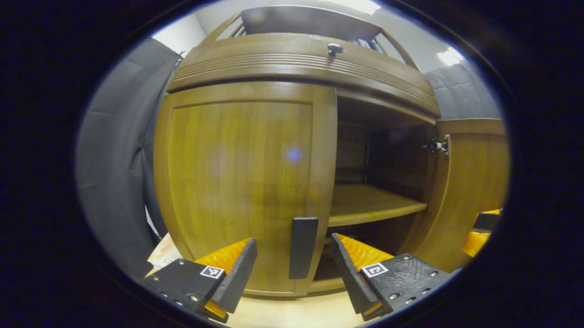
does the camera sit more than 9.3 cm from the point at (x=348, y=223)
yes
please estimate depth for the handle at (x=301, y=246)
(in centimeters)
18 cm
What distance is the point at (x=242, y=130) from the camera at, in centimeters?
19 cm
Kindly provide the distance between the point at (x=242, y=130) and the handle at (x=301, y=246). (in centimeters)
20 cm
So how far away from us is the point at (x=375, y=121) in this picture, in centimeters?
36 cm
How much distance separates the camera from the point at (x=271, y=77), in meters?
0.18 m
